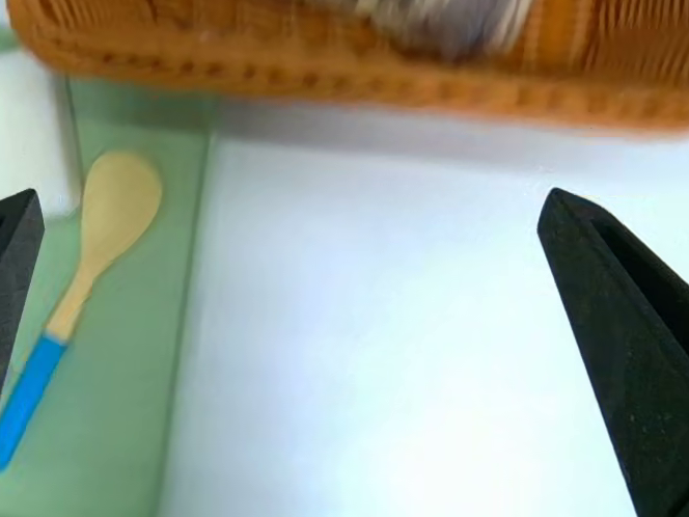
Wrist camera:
Input: The point at (358, 490) is how far from the camera (centimetres)? Just the number.
Output: 35.3
Input: Checking: how far is the white block at (7, 124) from my camera right now (centimetres)? Just the number.
Output: 31.2
Input: how far is the point at (358, 490) from the white block at (7, 124) in real life
Answer in centimetres. Just the number.
Output: 25.7
